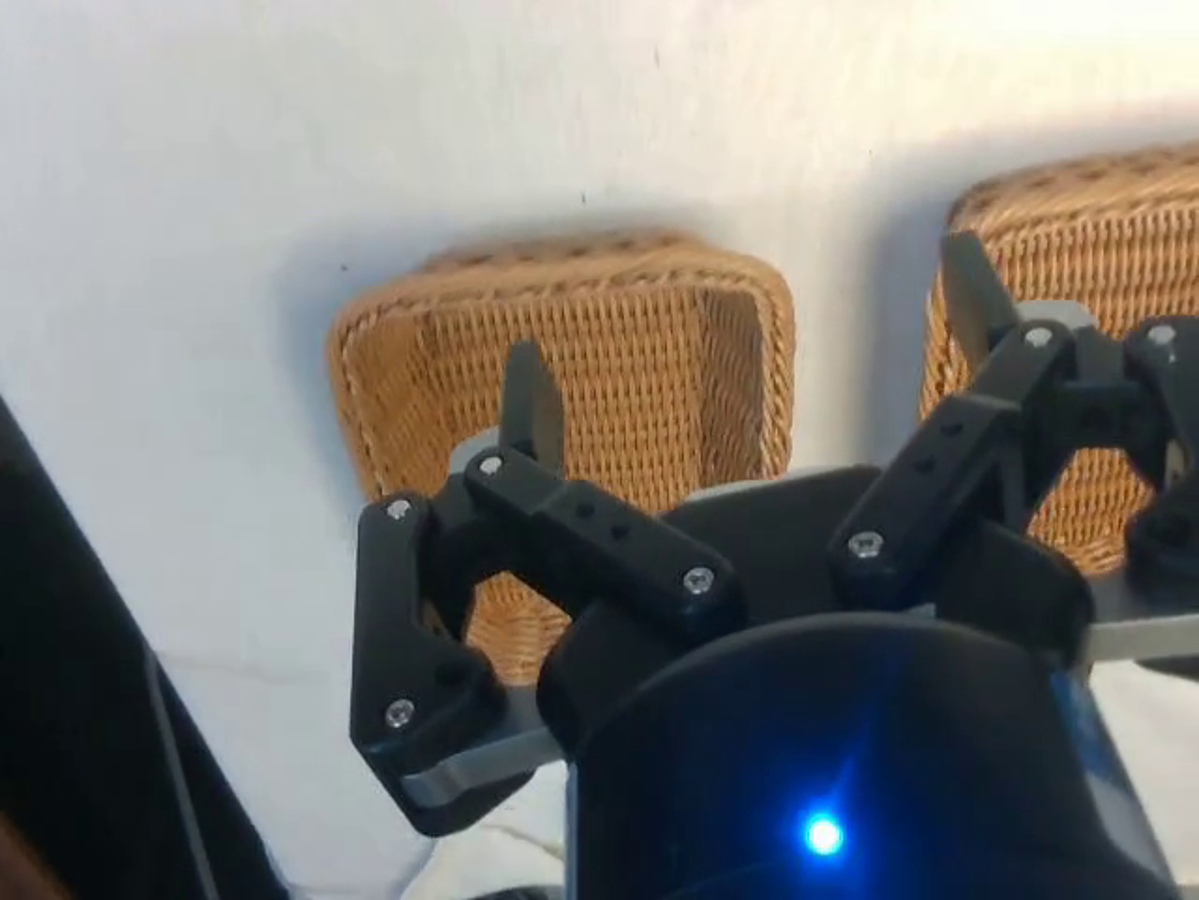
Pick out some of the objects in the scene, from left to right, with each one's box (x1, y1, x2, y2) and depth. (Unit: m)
brown wicker basket: [330, 234, 794, 682]; 0.554 m
white cloth: [403, 763, 566, 900]; 0.878 m
brown wicker basket: [922, 144, 1199, 572]; 0.520 m
white cloth: [1092, 664, 1199, 885]; 0.805 m

